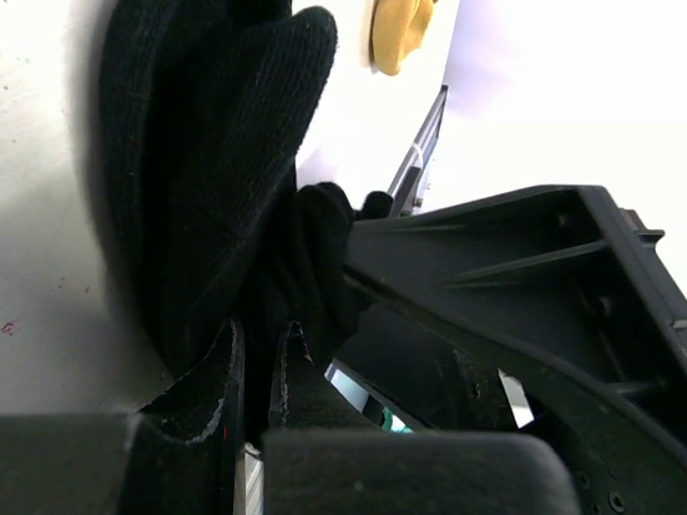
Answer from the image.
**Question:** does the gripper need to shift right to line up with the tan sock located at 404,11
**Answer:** Yes

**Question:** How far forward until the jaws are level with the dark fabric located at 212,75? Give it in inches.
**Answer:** 0.4 inches

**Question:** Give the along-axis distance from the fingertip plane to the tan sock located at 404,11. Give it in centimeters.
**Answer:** 14.8 centimeters

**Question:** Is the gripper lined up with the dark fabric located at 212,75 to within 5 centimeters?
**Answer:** No

